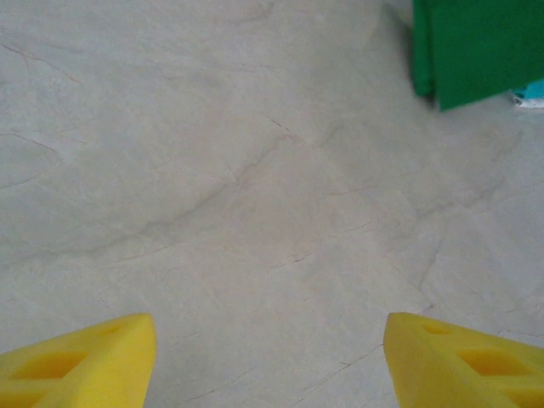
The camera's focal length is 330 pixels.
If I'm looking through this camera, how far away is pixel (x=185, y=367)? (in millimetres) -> 193
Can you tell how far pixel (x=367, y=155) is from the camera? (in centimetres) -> 30.6
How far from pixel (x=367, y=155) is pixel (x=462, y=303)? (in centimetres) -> 15.3
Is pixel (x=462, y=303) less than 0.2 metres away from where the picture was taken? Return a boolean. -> false
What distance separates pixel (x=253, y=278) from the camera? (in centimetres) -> 22.6
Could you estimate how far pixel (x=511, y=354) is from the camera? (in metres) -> 0.067
